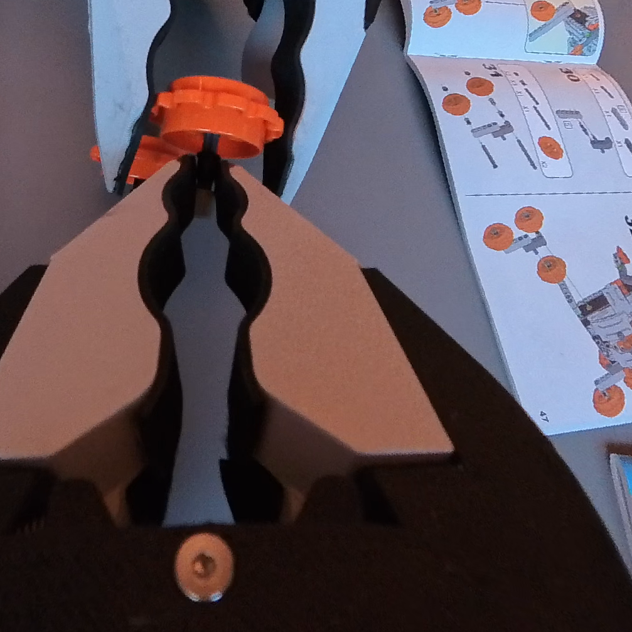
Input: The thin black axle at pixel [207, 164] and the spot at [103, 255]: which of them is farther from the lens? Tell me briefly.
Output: The thin black axle at pixel [207, 164] is the more distant one.
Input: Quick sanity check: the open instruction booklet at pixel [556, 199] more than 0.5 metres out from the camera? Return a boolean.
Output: false
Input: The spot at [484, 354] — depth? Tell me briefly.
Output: It's roughly 0.232 metres from the lens.
